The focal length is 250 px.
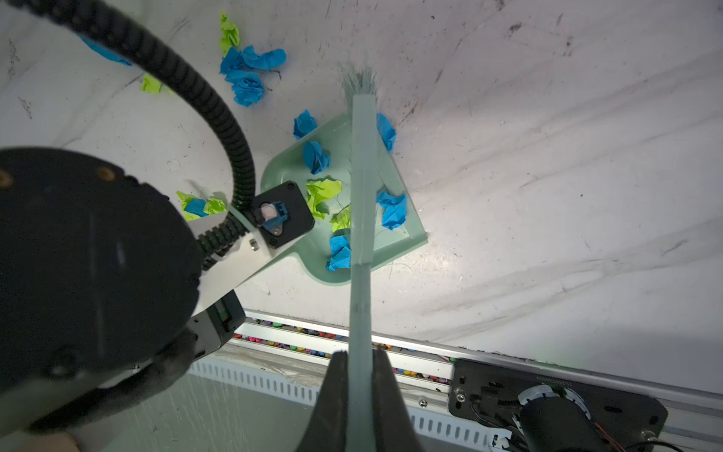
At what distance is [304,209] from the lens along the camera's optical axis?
0.508 ft

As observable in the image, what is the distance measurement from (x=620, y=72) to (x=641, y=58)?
14mm

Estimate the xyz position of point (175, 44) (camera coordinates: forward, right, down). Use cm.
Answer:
(27.7, -19.9, -17.8)

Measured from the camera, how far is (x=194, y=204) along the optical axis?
302 millimetres

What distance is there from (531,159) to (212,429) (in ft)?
1.927

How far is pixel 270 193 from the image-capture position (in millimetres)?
149

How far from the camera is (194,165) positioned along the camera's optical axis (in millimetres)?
308

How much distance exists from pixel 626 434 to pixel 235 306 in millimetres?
401

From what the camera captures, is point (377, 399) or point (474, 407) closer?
point (377, 399)

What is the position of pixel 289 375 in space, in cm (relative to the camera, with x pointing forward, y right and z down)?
(35.9, -9.6, 20.7)

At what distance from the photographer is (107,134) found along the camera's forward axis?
0.327m

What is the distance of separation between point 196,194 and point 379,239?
23.5 cm

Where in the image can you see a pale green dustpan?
(404, 229)

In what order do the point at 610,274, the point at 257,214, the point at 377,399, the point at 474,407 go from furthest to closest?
the point at 474,407, the point at 610,274, the point at 257,214, the point at 377,399

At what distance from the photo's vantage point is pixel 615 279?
23.6 centimetres

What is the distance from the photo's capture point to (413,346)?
11.95 inches

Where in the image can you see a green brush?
(362, 183)

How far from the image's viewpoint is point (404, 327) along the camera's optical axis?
297 millimetres

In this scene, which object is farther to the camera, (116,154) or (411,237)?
(116,154)
